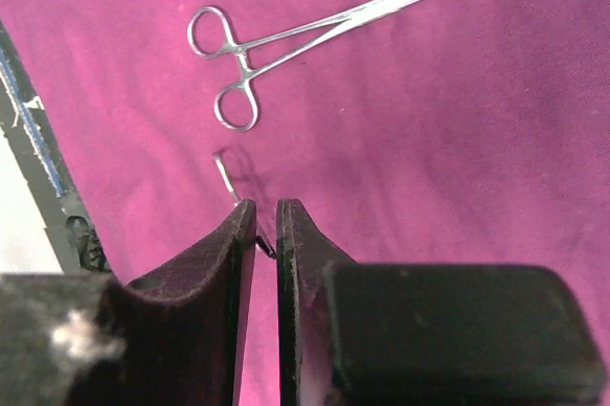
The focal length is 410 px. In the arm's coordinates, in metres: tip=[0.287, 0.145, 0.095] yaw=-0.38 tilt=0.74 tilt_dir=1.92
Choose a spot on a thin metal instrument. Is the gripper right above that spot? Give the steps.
Thin metal instrument: at (393, 2)
Where the gripper would land: (346, 147)
Gap right in the picture: about 0.019 m
Gap up in the picture: about 0.070 m
Picture right, in the arm's axes = (cos(yaw), sin(yaw)) = (cos(-0.38), sin(-0.38)) = (0.929, -0.371)
Picture up, in the arm's axes = (-sin(yaw), cos(yaw)) = (0.371, 0.929)
Move = gap right * picture right + gap up * picture up = 0.019 * (0.929, -0.371) + 0.070 * (0.371, 0.929) = (0.044, 0.058) m
Goal = tip + move = (0.287, 0.145) + (0.044, 0.058) = (0.331, 0.203) m
Length of the move = sqrt(0.044^2 + 0.058^2) = 0.073 m
Lined up (within 0.02 m)? 0.073 >= 0.02, so no
